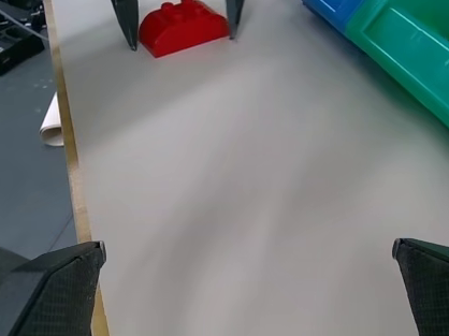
Q1. Could you tell me the width of the red block at x=174, y=28? Tell me briefly.
A1. Best guess: 3.2 cm.

Q2. Find the distance between the red block at x=174, y=28 and the camera. Answer in a sentence.
A2. The camera is 29.7 cm from the red block at x=174, y=28.

Q3. Checking: how far is the green bin from my camera right now? Answer in a sentence.
A3. It's about 22.6 cm away.

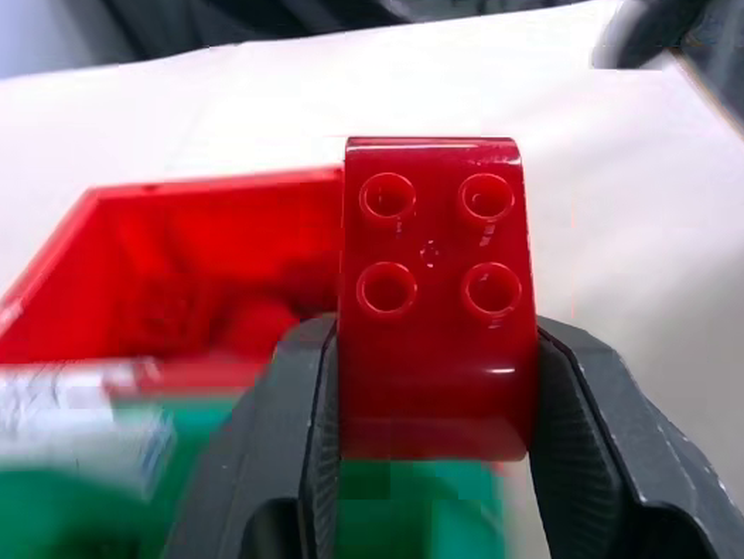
Q4. Find the distance between the red block at x=436, y=323 and the camera. Answer in a sentence.
A4. The camera is 8.5 cm from the red block at x=436, y=323.

